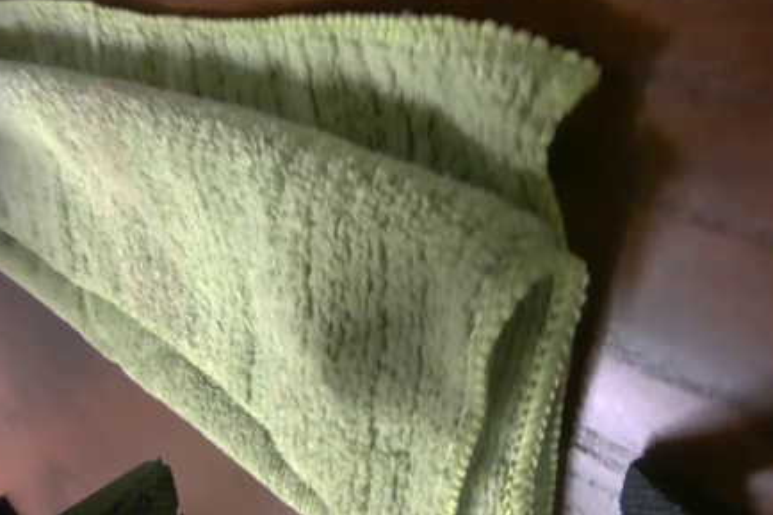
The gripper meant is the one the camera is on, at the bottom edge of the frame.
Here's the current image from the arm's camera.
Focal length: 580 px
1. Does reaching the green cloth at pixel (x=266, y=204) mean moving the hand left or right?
From what I can see, left.
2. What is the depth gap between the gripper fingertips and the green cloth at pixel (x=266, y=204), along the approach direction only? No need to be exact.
3 centimetres or so.
